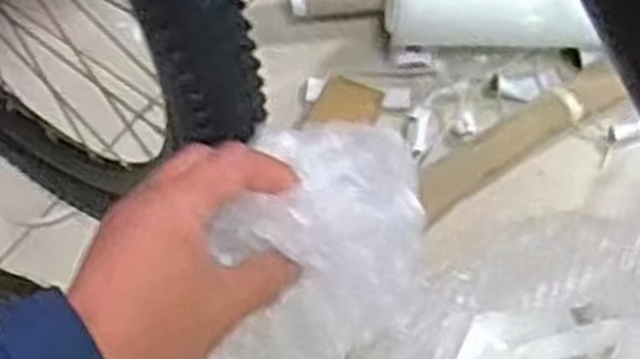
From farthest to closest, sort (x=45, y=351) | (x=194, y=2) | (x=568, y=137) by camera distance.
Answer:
1. (x=568, y=137)
2. (x=194, y=2)
3. (x=45, y=351)

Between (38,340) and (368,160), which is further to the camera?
(368,160)

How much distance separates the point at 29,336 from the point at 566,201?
2.072ft

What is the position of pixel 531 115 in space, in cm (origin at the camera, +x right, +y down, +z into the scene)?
(18.7, -5.7, 96.2)

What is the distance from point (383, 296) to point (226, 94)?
131 millimetres

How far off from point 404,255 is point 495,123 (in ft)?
1.599

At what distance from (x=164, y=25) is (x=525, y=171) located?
52.9 centimetres

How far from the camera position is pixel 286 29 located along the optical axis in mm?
1024

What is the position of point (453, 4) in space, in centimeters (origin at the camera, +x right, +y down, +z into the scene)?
(11.4, -15.0, 93.4)

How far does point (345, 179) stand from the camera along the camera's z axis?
524 mm

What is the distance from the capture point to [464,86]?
3.276 feet

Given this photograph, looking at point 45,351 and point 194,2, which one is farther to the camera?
point 194,2

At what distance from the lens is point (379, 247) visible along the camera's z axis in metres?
0.484

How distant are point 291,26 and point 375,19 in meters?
0.079

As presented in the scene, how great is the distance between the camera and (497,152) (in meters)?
0.956

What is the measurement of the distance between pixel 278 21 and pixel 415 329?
0.425 metres

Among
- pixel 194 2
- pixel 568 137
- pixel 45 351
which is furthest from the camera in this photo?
pixel 568 137

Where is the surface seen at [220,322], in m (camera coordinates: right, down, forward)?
(-0.046, 0.066, 0.488)

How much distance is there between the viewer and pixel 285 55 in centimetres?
103.5

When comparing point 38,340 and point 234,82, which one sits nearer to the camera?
point 38,340

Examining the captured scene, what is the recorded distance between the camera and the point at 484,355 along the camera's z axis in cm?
81.8

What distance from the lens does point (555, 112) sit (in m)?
0.959

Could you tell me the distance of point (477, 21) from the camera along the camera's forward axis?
36.92 inches
